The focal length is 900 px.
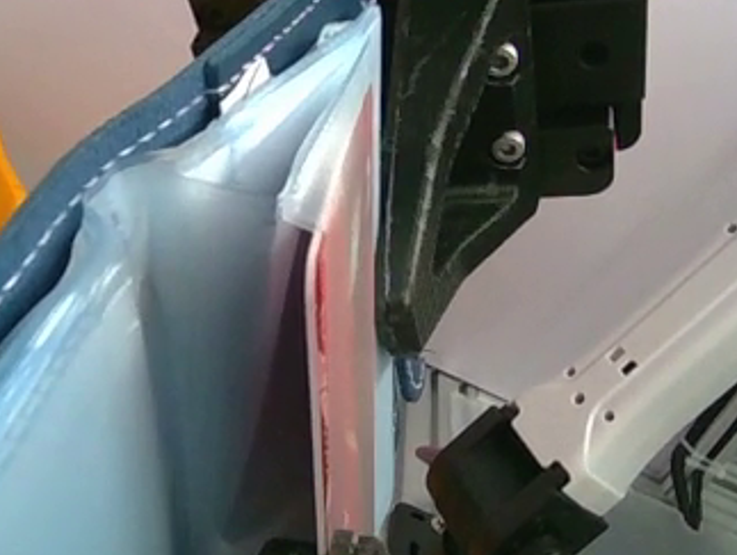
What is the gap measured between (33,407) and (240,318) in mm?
29

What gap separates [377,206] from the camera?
139 mm

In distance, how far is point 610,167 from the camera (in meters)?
0.207

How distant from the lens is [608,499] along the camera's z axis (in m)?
0.461

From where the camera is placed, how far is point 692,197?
0.749 m

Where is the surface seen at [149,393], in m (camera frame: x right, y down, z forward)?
(-0.021, 0.011, 0.086)

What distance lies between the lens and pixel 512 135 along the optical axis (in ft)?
0.615

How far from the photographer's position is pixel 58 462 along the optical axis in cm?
7.4

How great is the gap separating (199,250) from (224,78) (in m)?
0.024

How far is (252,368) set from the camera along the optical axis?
9.9 cm

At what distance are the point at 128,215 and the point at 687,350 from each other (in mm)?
410

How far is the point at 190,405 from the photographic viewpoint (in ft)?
0.305

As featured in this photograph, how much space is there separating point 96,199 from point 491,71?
4.50 inches

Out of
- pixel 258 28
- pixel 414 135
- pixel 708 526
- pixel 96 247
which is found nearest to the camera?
pixel 96 247

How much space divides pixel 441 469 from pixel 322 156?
1.396ft

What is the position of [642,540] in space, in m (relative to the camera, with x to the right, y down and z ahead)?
(0.223, 0.214, 0.744)

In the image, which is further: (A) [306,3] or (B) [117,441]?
(A) [306,3]

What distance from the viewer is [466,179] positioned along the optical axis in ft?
0.631

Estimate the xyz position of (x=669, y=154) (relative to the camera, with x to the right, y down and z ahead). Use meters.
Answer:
(0.242, -0.100, 0.735)

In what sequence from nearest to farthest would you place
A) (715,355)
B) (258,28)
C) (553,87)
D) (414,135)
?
1. (258,28)
2. (414,135)
3. (553,87)
4. (715,355)

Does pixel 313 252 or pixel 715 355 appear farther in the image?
pixel 715 355

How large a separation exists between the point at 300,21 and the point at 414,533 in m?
0.526

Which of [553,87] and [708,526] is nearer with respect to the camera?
[553,87]
